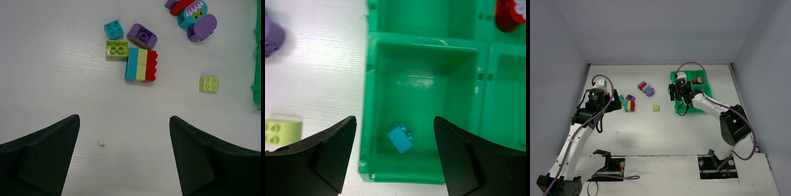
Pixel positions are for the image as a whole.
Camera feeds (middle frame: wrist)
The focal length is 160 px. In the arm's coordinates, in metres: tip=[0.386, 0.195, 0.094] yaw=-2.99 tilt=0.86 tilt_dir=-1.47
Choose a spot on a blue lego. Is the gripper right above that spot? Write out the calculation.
Blue lego: pixel (400, 138)
Spot straight below the gripper: (392, 111)
Gap right in the image ~ 0.009 m
Gap up in the image ~ -0.031 m
Image right, in the arm's axes = (cos(yaw), sin(yaw)) = (cos(-2.99), sin(-2.99)) = (-0.989, -0.151)
Image up, in the arm's axes = (-sin(yaw), cos(yaw)) = (0.151, -0.989)
Move = gap right * image right + gap up * image up = 0.009 * (-0.989, -0.151) + (-0.031) * (0.151, -0.989) = (-0.014, 0.029) m
New position = tip + move = (0.386, 0.195) + (-0.014, 0.029) = (0.372, 0.224) m
Length of the move = sqrt((-0.014)**2 + 0.029**2) = 0.032 m
Lined up (within 0.02 m)? 0.032 >= 0.02, so no
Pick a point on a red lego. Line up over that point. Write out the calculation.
Red lego: pixel (509, 16)
Spot straight below the gripper: (392, 111)
Gap right in the image ~ 0.162 m
Gap up in the image ~ 0.130 m
Image right, in the arm's axes = (cos(yaw), sin(yaw)) = (cos(-2.99), sin(-2.99)) = (-0.989, -0.151)
Image up, in the arm's axes = (-sin(yaw), cos(yaw)) = (0.151, -0.989)
Move = gap right * image right + gap up * image up = 0.162 * (-0.989, -0.151) + 0.130 * (0.151, -0.989) = (-0.141, -0.153) m
New position = tip + move = (0.386, 0.195) + (-0.141, -0.153) = (0.245, 0.042) m
Length of the move = sqrt((-0.141)**2 + (-0.153)**2) = 0.208 m
Already lined up (within 0.02 m)? 0.208 >= 0.02, so no
